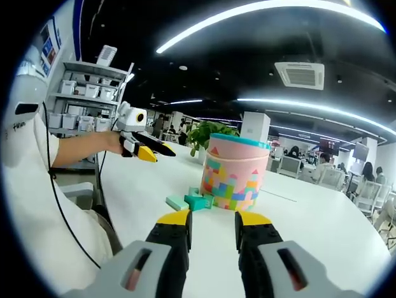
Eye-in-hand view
the bucket at x=236, y=180 z distance from camera = 34 cm
the blocks at x=192, y=201 distance from lens = 32 cm
distance the bucket at x=236, y=180 to the blocks at x=192, y=201 = 13 cm
pixel x=265, y=76 observed depth = 254 cm
pixel x=225, y=143 distance to camera = 35 cm
